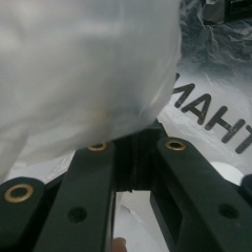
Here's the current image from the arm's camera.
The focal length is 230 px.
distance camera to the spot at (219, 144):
25 cm.
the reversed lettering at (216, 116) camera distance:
24 cm.
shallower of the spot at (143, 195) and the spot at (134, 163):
The spot at (134, 163).
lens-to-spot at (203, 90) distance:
24 cm.
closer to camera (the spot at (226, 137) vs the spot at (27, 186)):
The spot at (27, 186).
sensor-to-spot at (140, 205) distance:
24 cm.
